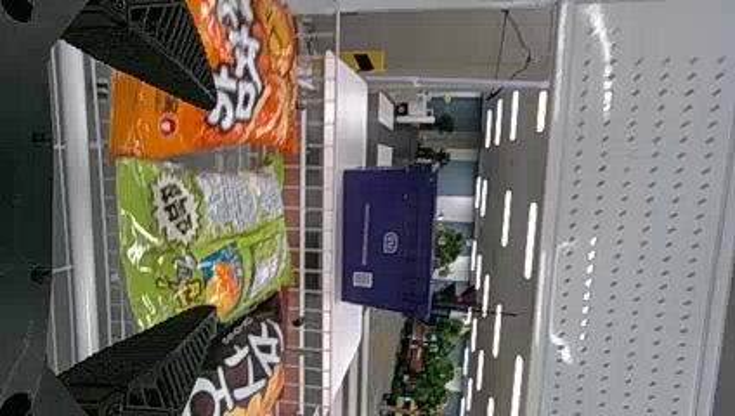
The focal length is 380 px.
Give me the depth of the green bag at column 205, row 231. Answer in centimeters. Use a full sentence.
The green bag at column 205, row 231 sits 29.3 cm from the camera.

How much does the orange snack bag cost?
Can't tell from the photo

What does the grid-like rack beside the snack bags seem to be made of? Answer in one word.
Metal

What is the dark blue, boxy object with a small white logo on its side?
A box

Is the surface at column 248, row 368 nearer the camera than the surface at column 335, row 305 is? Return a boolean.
true

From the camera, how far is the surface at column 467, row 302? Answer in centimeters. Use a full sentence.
Measured from the camera, the surface at column 467, row 302 is 885.5 cm away.

